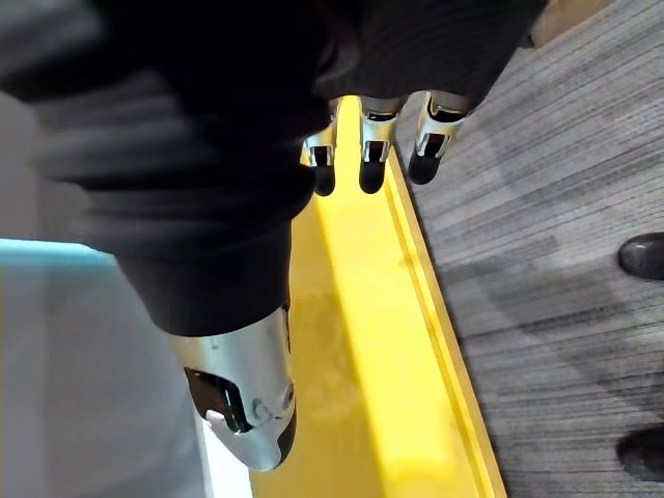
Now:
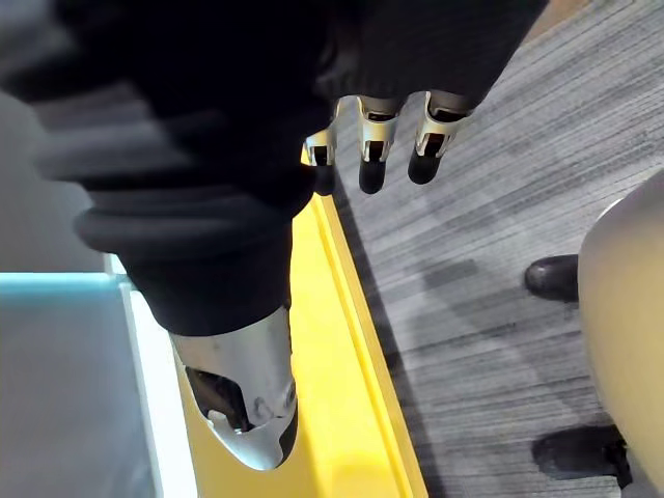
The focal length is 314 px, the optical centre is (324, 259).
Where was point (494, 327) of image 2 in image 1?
[577, 311]
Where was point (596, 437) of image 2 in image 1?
out of view
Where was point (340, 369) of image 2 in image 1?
[408, 346]
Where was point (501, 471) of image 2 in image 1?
[577, 469]
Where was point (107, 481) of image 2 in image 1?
[155, 449]
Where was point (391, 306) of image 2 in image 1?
[453, 288]
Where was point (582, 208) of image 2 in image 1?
out of view
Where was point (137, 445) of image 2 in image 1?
[183, 416]
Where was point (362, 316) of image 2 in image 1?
[433, 291]
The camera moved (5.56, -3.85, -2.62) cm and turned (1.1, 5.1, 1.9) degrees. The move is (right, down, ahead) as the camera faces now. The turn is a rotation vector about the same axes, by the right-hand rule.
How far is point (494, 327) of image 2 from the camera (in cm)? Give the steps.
Match in image 1: (577, 311)
Lens distortion: small
With the camera's turn undone = (577, 311) rotated by (-1.1, -5.1, -1.9) degrees = (536, 306)
Parallax in x = 536 - 494 = 42 px
Pixels from centre = 536 - 324 = 212 px
Depth = (focal length · move right - pixels from centre · move ahead) / parallax = (314 · 5.56 - 212 · (-2.62)) / 42 = (1745.84 - (-555.44)) / 42 = 2301.28 / 42 = 54.8 cm
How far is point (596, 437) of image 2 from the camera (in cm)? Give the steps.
Match in image 1: out of view, so can't triangulate
Depth ≈ 45.9 cm
